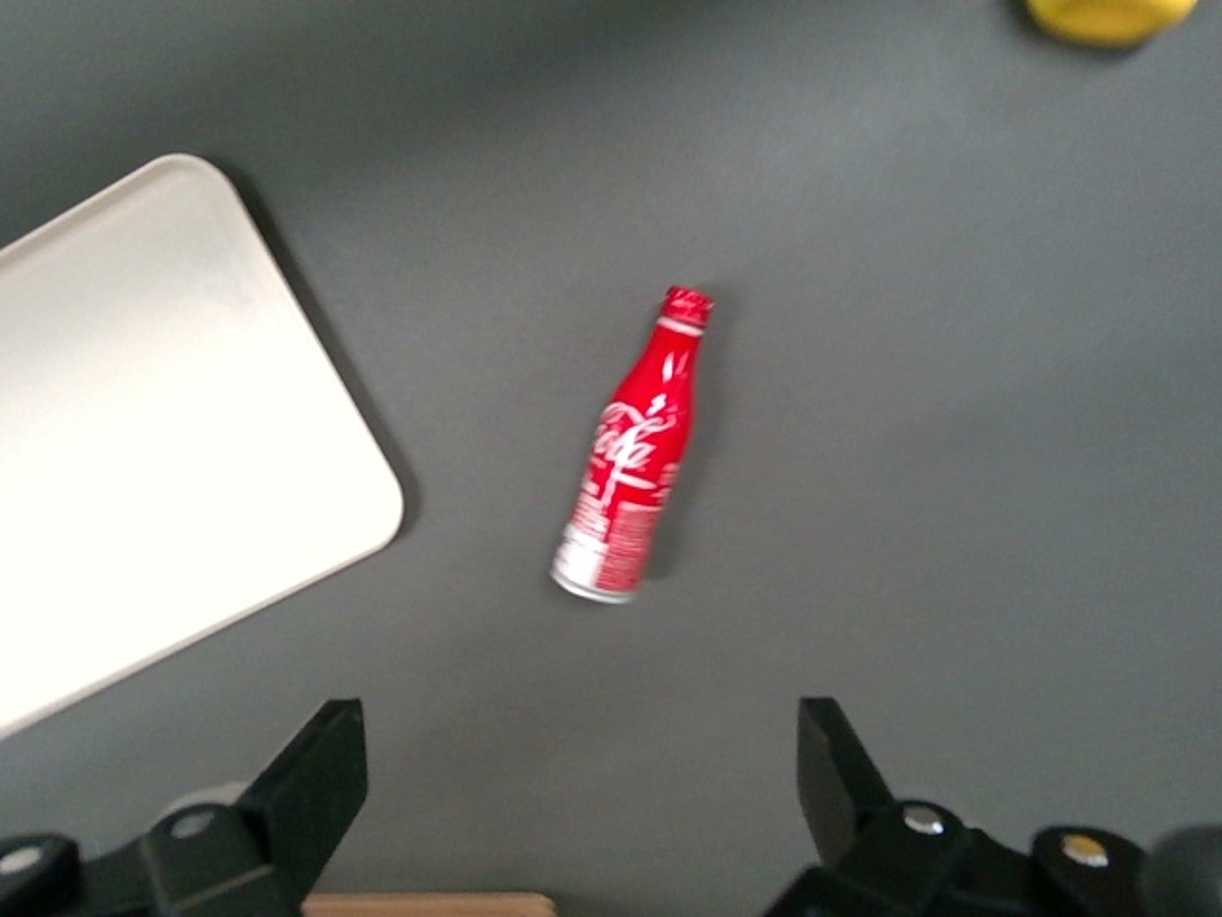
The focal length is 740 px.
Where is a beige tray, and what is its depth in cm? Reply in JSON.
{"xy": [153, 423], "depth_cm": 46.9}
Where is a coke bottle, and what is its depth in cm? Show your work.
Location: (631, 459)
Opposite edges: (587, 599), (692, 290)
Apparent size = √((692 - 587)² + (599 - 290)²) = 326 px
True size ≈ 18.6 cm
Depth = focal length · true size / apparent size = 740 · 18.6 / 326 = 42.2 cm
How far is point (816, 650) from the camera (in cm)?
47.9
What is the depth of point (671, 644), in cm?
48.3
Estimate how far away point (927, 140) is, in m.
0.421
